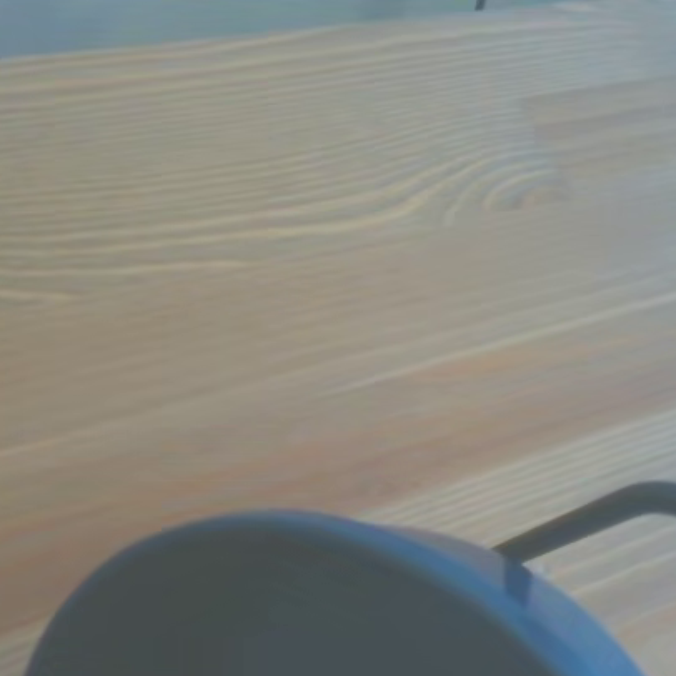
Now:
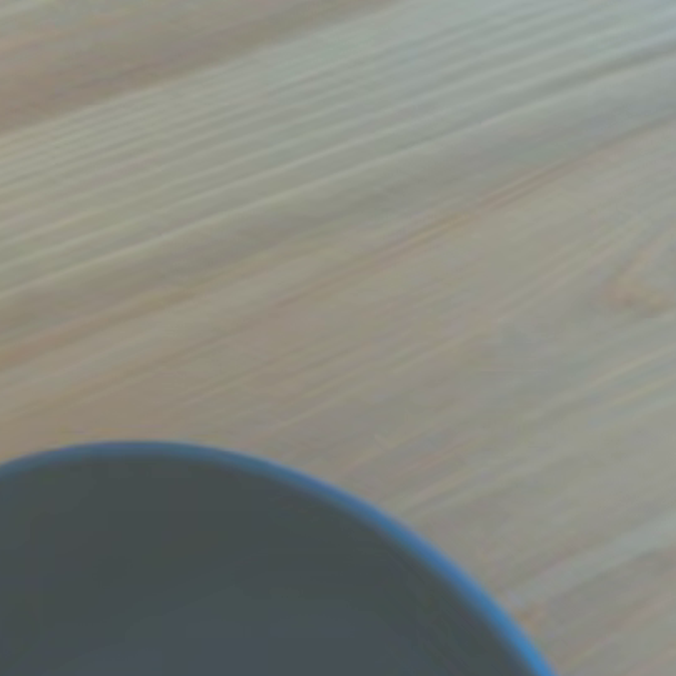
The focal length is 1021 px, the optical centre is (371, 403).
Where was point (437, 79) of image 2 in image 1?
out of view
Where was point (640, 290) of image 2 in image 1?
out of view
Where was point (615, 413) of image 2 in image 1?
out of view
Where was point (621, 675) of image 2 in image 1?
out of view
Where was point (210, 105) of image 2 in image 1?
out of view
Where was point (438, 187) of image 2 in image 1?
out of view
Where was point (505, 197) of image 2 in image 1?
out of view
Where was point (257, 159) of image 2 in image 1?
out of view
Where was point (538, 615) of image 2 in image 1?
out of view
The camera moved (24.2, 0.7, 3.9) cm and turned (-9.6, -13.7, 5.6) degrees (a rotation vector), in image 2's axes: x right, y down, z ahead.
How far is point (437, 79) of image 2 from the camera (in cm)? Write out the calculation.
Same point in image 1: out of view, so can't triangulate
Depth by eye: about 25.9 cm
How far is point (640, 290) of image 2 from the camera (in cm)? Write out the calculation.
Same point in image 1: out of view, so can't triangulate
Depth by eye: about 23.6 cm
